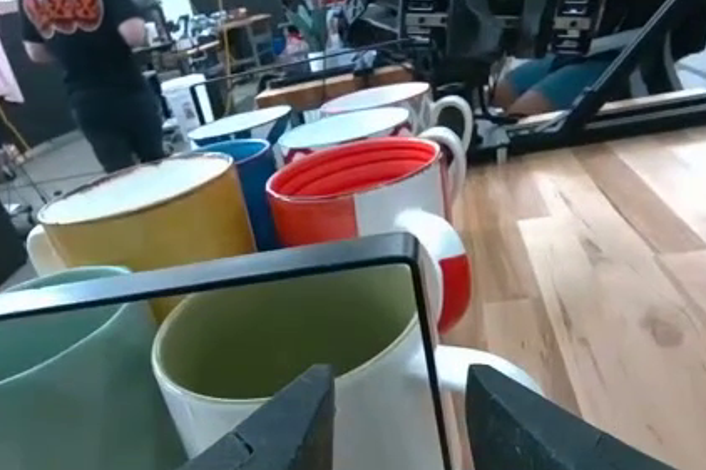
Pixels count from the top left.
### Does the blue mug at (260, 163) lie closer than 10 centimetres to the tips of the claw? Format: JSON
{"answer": false}

